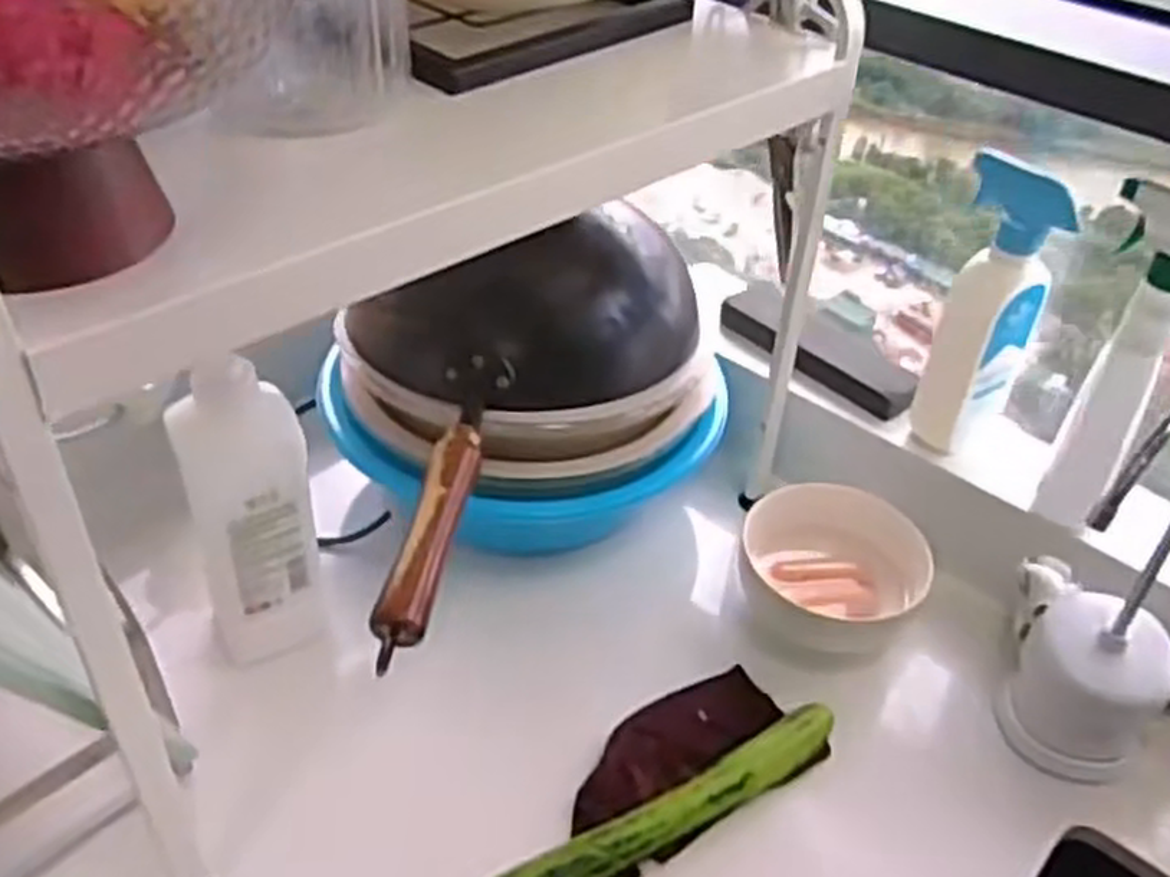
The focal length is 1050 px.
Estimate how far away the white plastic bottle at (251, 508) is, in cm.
73.9
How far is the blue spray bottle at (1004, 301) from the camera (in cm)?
81.6
